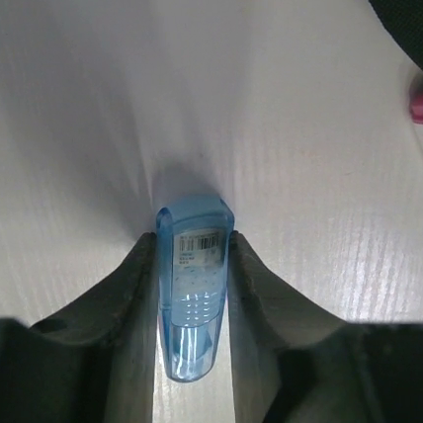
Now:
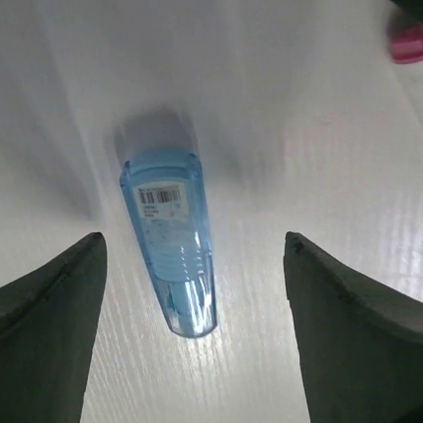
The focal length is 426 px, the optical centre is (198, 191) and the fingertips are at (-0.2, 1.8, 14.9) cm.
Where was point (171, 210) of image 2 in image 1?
[206, 256]
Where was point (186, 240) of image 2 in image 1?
[211, 285]
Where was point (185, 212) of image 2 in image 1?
[217, 258]
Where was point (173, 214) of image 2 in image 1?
[206, 260]
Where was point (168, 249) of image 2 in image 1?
[192, 295]
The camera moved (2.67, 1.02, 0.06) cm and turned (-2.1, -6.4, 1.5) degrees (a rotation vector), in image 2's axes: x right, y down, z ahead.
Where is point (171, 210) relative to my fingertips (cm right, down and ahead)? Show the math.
Same point in image 1: (206, 256)
Lens distortion: small
With the camera's turn undone = (206, 256) rotated by (2.1, 6.4, -1.5) degrees = (255, 240)
Parallax in x = 255 - 171 = 84 px
Pixels from centre = 255 - 198 = 57 px
Depth = (focal length * move right - pixels from centre * move ahead) / parallax = (426 * 2.67 - 57 * 0.06) / 84 = (1137.42 - 3.42) / 84 = 1134 / 84 = 13.5 cm
Right of the camera = (x - centre x) * depth / focal length = (171 - 198) * 13.5 / 426 = -0.9 cm
Down from the camera = (y - centre y) * depth / focal length = (210 - 191) * 13.5 / 426 = 0.6 cm
From the fingertips = (right, down, depth) - fingertips = (-0.9, 0.6, 13.5) - (-0.2, 1.8, 14.9) = (-0.7, -1.2, -1.4) cm
Would the fingertips close on that exact spot? maybe
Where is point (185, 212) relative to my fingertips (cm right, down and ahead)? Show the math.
Same point in image 1: (217, 258)
Lens distortion: small
With the camera's turn undone = (217, 258) rotated by (2.1, 6.4, -1.5) degrees = (266, 242)
Parallax in x = 266 - 185 = 81 px
Pixels from centre = 266 - 198 = 68 px
Depth = (focal length * move right - pixels from centre * move ahead) / parallax = (426 * 2.67 - 68 * 0.06) / 81 = (1137.42 - 4.08) / 81 = 1133.34 / 81 = 14.0 cm
Right of the camera = (x - centre x) * depth / focal length = (185 - 198) * 14.0 / 426 = -0.4 cm
Down from the camera = (y - centre y) * depth / focal length = (212 - 191) * 14.0 / 426 = 0.7 cm
From the fingertips = (right, down, depth) - fingertips = (-0.4, 0.7, 14.0) - (-0.2, 1.8, 14.9) = (-0.2, -1.1, -0.9) cm
Would the fingertips close on that exact spot? maybe
